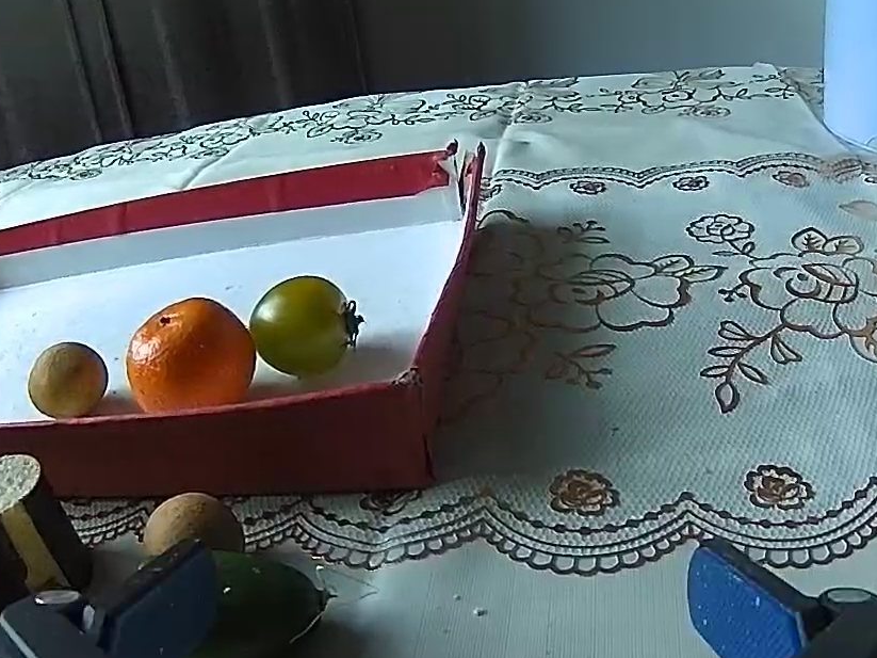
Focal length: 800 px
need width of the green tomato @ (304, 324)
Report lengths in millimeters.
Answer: 35 millimeters
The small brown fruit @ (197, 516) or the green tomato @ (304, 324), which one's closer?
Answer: the small brown fruit
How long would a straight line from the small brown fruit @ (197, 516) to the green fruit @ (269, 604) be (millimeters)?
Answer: 35 millimeters
